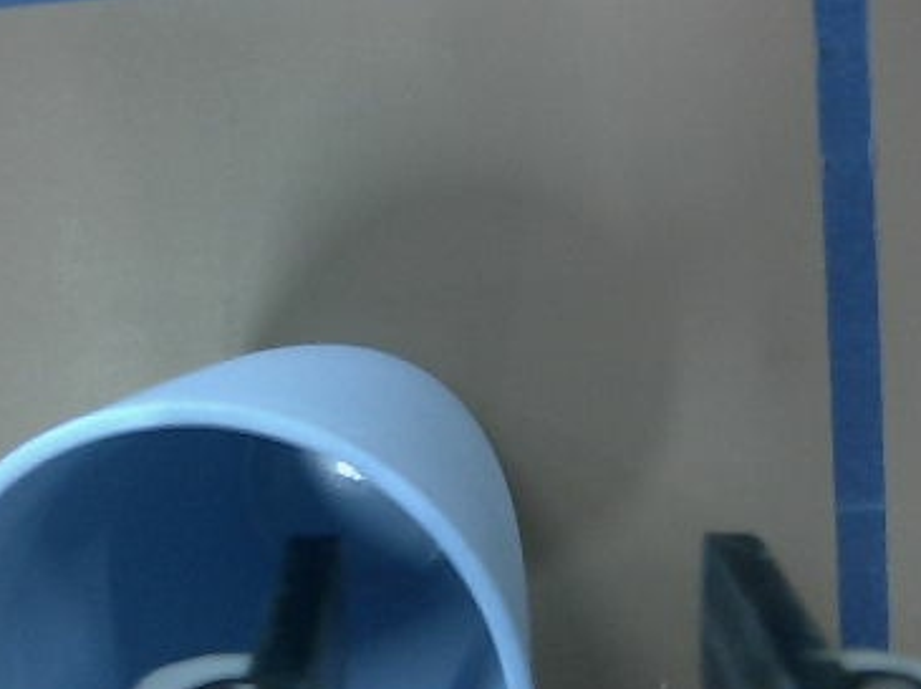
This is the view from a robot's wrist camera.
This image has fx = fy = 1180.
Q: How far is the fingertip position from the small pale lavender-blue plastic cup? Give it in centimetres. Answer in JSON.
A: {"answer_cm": 7.6}
